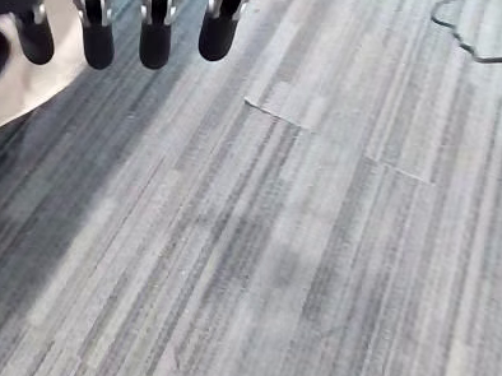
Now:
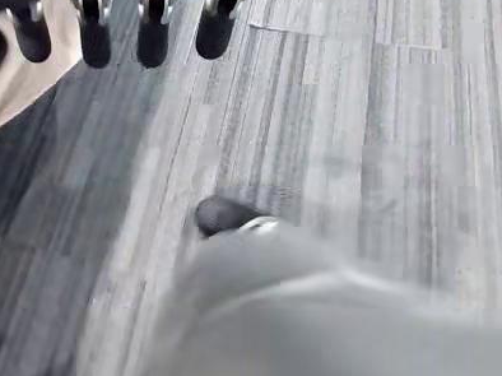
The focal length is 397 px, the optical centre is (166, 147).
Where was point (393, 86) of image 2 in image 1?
on the gripper
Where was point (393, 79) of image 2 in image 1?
on the gripper
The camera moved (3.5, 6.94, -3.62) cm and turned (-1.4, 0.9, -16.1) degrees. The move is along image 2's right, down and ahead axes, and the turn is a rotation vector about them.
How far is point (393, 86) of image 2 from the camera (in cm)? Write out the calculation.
Same point in image 1: it moves with the camera, so can't triangulate
Depth ≈ 5.8 cm
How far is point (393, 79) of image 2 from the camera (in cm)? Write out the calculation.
Same point in image 1: it moves with the camera, so can't triangulate
Depth ≈ 5.8 cm
